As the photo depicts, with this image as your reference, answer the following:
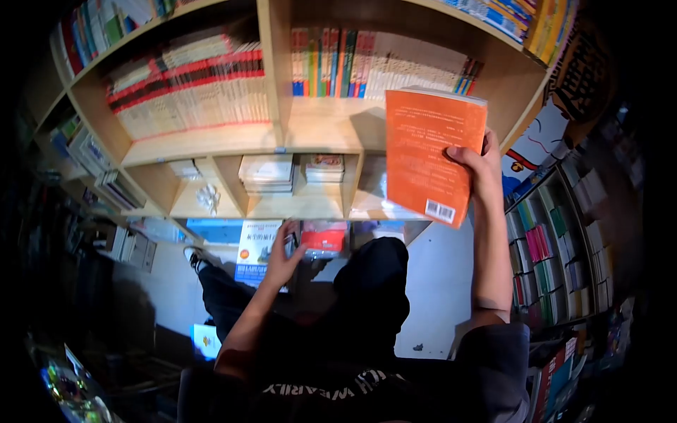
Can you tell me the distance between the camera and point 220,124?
51.8 cm

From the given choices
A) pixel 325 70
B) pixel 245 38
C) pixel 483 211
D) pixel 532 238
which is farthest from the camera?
pixel 532 238

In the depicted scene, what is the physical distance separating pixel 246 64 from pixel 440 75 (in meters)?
0.547

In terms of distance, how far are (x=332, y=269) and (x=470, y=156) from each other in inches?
40.94

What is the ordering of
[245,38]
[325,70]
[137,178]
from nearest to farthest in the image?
1. [245,38]
2. [325,70]
3. [137,178]

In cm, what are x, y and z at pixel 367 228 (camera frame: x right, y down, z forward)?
(20.1, 7.5, 113.5)

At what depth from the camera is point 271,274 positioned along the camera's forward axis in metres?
0.467

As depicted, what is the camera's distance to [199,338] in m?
0.725

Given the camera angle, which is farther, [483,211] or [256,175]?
[256,175]

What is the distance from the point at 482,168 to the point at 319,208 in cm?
66.6

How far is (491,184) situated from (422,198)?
0.132 meters

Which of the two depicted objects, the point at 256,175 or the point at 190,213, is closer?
the point at 256,175

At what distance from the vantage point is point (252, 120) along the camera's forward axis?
524mm

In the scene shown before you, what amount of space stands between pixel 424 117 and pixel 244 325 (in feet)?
1.676

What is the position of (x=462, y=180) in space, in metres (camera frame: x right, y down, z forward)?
(0.204, -0.052, 0.285)

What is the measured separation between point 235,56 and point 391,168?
40.8 centimetres

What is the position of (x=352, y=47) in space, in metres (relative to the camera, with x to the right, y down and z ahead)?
(0.060, -0.442, 0.450)

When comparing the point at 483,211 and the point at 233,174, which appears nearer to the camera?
the point at 483,211

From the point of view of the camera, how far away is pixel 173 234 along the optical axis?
40.33 inches

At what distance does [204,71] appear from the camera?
36.1 cm

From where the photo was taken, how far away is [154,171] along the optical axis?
692 millimetres

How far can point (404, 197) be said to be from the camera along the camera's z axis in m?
0.386

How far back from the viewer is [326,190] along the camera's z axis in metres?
0.883
